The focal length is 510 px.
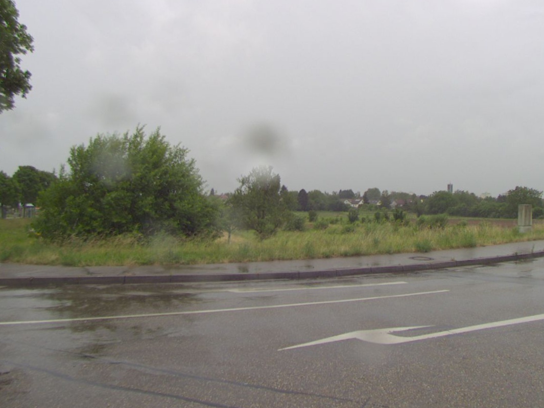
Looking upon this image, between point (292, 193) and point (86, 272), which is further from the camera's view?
point (292, 193)

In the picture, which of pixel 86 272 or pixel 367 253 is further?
pixel 367 253

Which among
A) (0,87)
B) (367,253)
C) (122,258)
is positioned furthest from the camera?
(0,87)

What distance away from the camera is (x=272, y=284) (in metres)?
10.6

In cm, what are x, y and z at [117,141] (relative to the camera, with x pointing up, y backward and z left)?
(269, -2289, 690)

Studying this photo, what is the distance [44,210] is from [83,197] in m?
1.94

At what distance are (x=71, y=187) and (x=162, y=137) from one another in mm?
4377

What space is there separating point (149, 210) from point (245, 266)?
8.48 metres

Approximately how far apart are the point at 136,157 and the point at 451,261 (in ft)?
43.6

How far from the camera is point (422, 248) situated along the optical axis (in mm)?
16221

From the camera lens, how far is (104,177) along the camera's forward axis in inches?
847

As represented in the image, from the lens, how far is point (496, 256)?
49.6ft

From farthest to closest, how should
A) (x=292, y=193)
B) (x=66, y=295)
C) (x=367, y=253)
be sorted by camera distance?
(x=292, y=193)
(x=367, y=253)
(x=66, y=295)

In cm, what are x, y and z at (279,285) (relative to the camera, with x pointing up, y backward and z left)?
(-161, -1037, -15)

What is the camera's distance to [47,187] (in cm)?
2349

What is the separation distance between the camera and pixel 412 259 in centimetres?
1400

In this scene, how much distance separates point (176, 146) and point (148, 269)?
11954mm

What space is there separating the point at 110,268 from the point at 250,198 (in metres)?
36.2

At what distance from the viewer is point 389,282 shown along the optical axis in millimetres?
10550

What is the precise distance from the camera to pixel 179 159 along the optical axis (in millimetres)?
24619

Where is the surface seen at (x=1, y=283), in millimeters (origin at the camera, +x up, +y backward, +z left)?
(-1658, -11165, 5864)

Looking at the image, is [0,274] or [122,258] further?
[122,258]

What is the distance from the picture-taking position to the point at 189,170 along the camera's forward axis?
2384 centimetres
